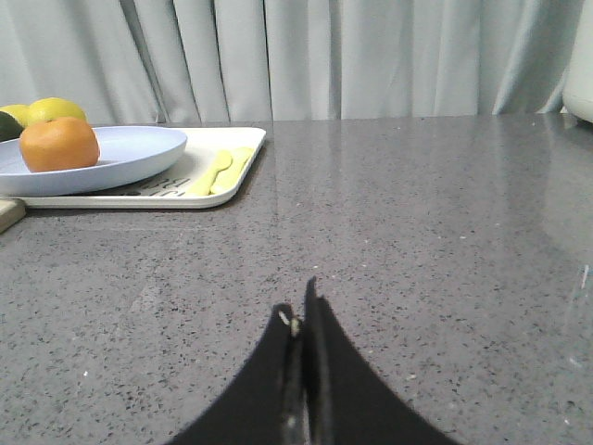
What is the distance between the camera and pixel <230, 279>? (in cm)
31 cm

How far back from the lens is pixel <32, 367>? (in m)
0.24 m

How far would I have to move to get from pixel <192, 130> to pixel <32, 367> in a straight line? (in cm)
46 cm

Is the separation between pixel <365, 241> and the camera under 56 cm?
Yep

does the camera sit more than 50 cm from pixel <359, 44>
Yep

